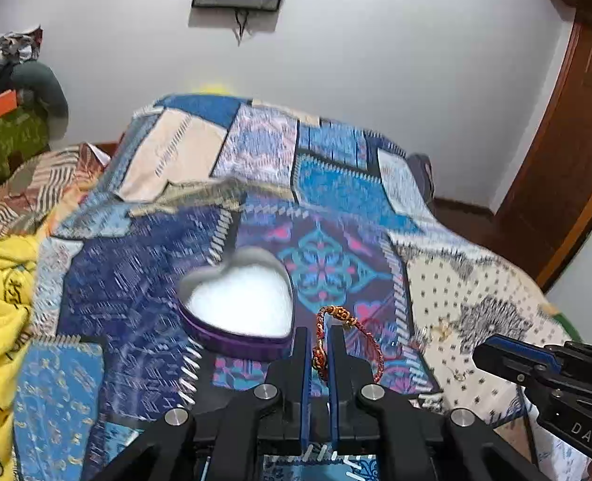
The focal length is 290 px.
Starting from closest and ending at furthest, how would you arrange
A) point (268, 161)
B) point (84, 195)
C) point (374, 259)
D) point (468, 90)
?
point (374, 259) → point (84, 195) → point (268, 161) → point (468, 90)

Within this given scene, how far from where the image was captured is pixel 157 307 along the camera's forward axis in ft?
0.750

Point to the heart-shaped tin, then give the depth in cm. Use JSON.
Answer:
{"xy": [240, 310], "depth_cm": 22.3}

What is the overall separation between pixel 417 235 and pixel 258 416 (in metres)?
0.480

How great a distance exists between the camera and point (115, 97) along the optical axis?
1.150 meters

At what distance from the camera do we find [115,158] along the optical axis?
49.0 cm

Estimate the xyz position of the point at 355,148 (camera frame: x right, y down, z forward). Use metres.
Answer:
(0.157, -0.253, 0.747)

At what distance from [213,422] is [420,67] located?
171.5 centimetres

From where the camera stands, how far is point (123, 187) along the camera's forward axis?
0.437 m

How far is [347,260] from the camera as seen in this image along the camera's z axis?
0.312 metres

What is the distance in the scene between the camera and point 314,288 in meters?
0.286

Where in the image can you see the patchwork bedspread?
(339, 204)

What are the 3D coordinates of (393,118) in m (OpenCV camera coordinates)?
(0.533, -0.702, 1.470)

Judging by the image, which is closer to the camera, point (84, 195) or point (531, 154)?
point (84, 195)

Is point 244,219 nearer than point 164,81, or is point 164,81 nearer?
point 244,219

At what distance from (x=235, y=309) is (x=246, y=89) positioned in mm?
1353

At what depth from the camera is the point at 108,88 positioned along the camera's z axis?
3.638ft

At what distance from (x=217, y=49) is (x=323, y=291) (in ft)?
4.426

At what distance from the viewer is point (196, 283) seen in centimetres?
22.9
